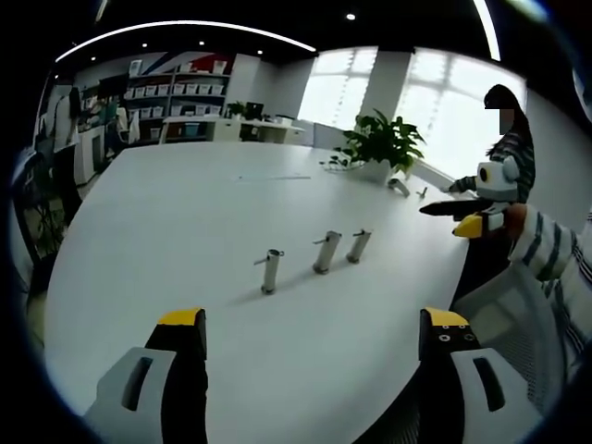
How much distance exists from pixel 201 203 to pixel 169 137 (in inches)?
190.62

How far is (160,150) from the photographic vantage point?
62.9cm

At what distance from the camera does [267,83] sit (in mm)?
4237

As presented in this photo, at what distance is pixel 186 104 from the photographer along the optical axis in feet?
10.849

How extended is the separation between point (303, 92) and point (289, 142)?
1.641 m

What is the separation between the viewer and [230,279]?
23.5 cm

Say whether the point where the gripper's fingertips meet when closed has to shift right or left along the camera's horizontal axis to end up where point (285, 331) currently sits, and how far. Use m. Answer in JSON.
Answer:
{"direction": "left", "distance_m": 0.030}

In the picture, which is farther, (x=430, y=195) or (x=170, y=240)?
(x=430, y=195)

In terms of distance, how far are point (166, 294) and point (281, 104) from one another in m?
5.181

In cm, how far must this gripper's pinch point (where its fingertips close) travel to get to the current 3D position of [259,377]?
10.2

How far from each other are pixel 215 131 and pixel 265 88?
3.150m

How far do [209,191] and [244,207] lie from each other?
116 millimetres

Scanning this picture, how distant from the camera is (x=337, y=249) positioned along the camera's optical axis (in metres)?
0.354

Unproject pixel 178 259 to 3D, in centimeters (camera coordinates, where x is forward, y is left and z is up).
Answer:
(23.1, 18.6, -4.7)

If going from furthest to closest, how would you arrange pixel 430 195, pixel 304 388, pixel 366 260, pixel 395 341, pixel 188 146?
pixel 430 195 → pixel 188 146 → pixel 366 260 → pixel 395 341 → pixel 304 388

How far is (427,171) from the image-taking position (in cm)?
207.5

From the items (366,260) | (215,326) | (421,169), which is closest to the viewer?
(215,326)

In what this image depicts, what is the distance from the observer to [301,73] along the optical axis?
3.571 meters

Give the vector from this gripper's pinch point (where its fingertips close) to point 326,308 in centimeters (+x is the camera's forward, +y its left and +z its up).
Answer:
(12.1, -1.9, -4.7)

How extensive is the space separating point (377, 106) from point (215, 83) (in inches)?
153.48

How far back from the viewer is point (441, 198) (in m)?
1.199

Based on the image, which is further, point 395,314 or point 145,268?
point 395,314

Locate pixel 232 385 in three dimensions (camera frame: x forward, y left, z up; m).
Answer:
(0.125, 0.071, -0.146)

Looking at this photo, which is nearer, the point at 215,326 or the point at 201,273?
the point at 215,326

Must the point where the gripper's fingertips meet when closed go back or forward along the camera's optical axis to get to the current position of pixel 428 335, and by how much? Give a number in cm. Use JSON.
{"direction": "back", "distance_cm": 4.4}

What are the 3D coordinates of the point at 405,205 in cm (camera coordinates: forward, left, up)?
(72.5, -38.8, 8.4)

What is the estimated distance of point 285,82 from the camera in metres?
4.015
